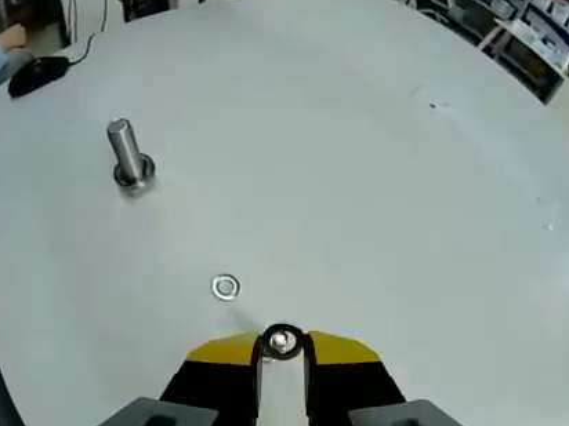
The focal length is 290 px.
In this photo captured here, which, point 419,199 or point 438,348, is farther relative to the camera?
point 419,199

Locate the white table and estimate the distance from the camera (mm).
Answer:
(391, 153), 296 mm

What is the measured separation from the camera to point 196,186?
0.771 ft

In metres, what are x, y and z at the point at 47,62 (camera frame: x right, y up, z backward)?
(-0.350, 0.223, -0.282)

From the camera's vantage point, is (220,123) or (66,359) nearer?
(66,359)

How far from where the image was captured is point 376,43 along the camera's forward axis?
47.0 cm

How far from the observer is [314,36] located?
0.434m

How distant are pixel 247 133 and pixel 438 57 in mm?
514

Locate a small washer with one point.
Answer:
[282, 342]

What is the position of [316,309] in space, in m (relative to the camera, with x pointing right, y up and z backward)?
(0.023, -0.068, -0.196)

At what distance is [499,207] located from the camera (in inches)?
11.29

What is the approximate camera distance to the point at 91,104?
0.274 m

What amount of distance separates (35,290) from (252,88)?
0.305 metres

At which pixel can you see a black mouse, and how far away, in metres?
[39, 77], 0.274 metres

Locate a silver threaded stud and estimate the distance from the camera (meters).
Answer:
(129, 153), 0.189 meters

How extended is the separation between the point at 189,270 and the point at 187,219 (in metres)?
0.042

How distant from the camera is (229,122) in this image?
28.2 cm

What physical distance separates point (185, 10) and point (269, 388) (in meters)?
0.614

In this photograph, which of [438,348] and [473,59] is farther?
[473,59]

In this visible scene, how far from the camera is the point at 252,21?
0.441 metres

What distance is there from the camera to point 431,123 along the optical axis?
34.8 cm
